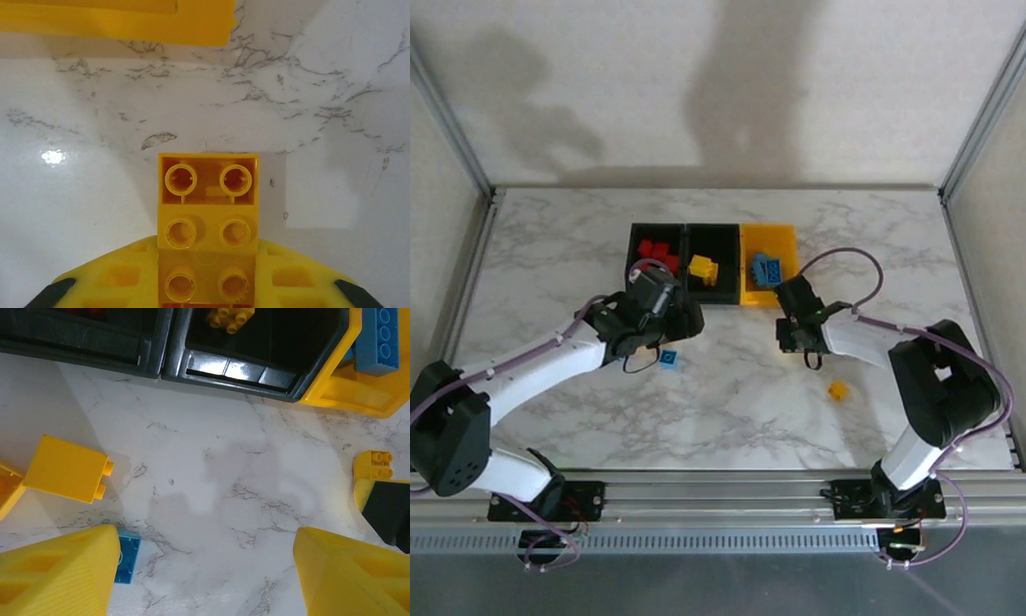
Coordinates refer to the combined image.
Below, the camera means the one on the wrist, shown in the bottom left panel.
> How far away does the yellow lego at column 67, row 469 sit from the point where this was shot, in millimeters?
roughly 148 millimetres
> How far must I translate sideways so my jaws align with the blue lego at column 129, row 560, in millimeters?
52 millimetres to the left
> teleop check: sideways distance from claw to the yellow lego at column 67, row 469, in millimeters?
83 millimetres to the left
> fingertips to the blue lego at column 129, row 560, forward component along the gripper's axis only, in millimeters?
roughly 44 millimetres
